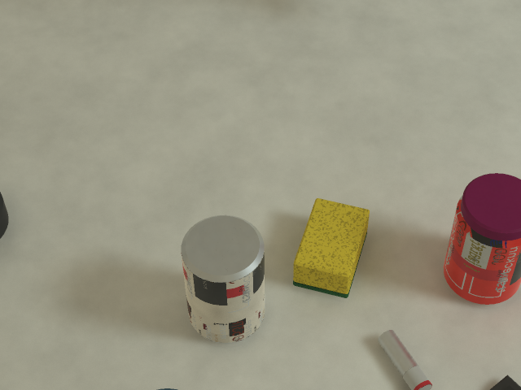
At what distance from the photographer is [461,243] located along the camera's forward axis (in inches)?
36.85

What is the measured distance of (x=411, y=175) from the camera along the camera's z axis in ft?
3.589

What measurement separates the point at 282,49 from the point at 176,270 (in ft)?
1.127

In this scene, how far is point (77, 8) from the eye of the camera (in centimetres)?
127.3

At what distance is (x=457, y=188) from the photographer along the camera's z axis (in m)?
1.082

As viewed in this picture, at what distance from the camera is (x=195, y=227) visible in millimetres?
913

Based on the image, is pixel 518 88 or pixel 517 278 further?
pixel 518 88

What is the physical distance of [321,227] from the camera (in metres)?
1.001

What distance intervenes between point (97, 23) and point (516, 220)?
60.1 centimetres

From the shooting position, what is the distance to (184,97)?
117.2cm

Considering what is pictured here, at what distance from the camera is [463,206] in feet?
3.012

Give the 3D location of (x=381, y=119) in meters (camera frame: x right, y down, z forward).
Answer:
(0.137, -0.086, 1.147)

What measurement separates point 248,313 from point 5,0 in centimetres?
59.0

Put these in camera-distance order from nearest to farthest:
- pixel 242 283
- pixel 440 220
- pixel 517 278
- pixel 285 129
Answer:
1. pixel 242 283
2. pixel 517 278
3. pixel 440 220
4. pixel 285 129

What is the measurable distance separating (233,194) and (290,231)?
0.077m

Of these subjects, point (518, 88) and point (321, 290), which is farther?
point (518, 88)

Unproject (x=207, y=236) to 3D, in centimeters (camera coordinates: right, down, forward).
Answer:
(-4.7, 3.7, 90.6)
